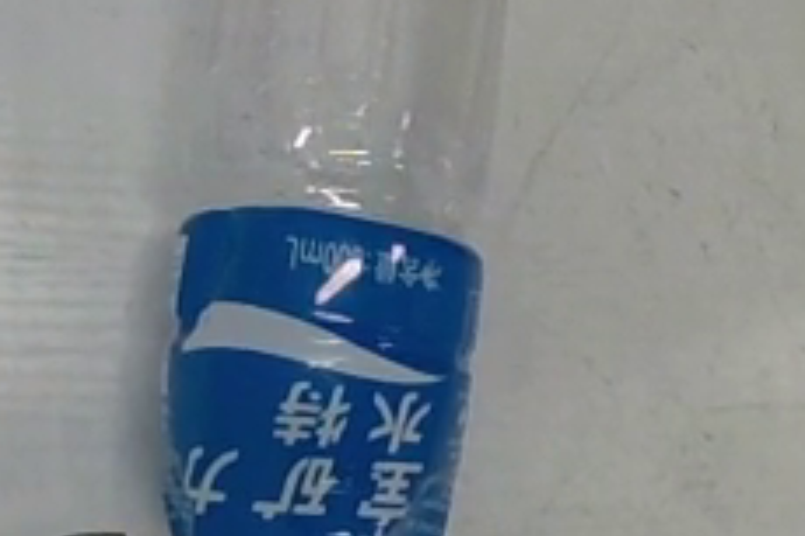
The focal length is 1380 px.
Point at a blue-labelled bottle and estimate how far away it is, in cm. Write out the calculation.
Location: (330, 278)
Edge pixels: (188, 221), (476, 256)
Span in the image = sqrt((476 - 188)^2 + (256 - 221)^2) = 290 px
Physical span: about 5.8 cm
Distance = focal length * physical span / span in the image = 1380 * 5.8 / 290 = 27.6 cm
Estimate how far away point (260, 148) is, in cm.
28.9
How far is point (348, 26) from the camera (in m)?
0.267
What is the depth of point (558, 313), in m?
0.351
